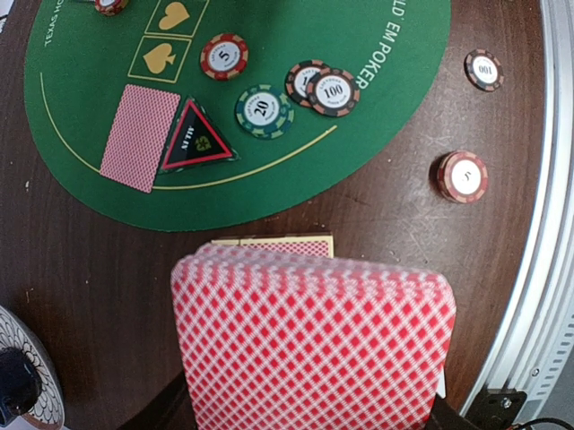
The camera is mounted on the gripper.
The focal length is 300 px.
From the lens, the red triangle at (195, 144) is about 9 inches away.
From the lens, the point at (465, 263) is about 9 inches away.
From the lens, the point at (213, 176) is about 9 inches away.
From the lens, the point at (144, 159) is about 9 inches away.
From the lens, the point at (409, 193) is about 9 inches away.
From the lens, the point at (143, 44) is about 9 inches away.
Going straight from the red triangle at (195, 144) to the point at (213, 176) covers 1 inch.
